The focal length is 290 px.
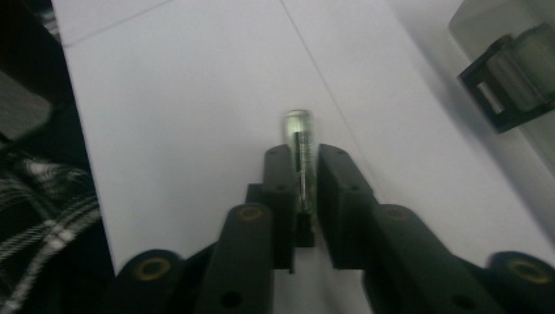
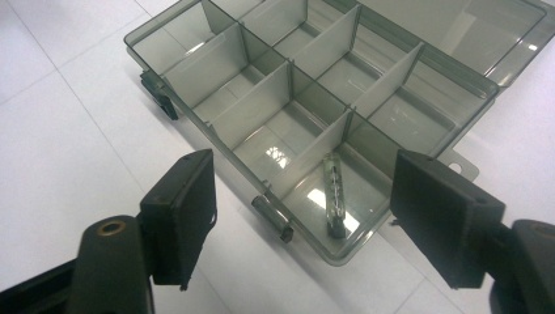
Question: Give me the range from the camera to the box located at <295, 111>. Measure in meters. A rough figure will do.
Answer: 0.20 m.

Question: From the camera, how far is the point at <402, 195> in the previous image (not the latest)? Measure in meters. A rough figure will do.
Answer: That's 0.11 m.

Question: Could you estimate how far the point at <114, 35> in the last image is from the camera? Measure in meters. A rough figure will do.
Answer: 0.25 m or so.

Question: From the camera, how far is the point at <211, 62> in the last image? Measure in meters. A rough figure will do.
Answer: The depth is 0.19 m.

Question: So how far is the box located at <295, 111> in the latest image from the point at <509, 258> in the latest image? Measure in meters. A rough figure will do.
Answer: Looks like 0.15 m.

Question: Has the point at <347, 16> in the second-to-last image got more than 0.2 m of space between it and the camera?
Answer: no

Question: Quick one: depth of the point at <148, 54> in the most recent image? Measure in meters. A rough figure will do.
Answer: It's roughly 0.20 m from the lens.

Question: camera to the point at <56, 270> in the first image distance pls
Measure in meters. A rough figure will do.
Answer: 0.14 m or so.

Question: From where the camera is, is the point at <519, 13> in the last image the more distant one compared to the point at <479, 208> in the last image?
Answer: yes

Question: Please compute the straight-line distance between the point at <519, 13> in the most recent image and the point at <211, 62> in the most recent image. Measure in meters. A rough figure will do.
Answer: About 0.23 m, straight-line.

